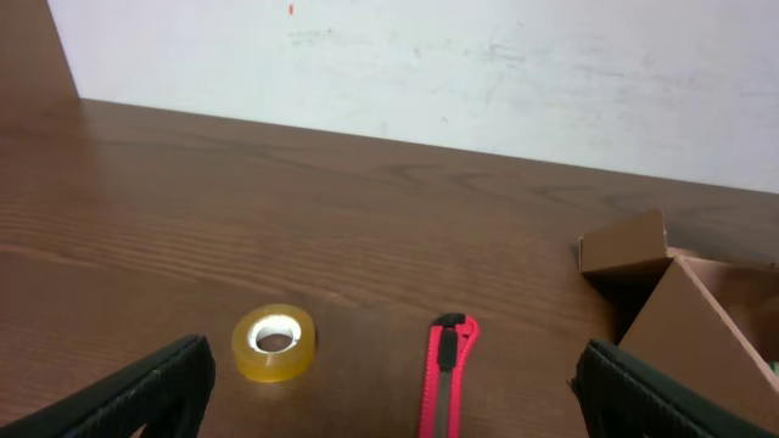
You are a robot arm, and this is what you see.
1. Check whether the tape roll measures more than 3 centimeters from side to side. (yes/no)
Yes
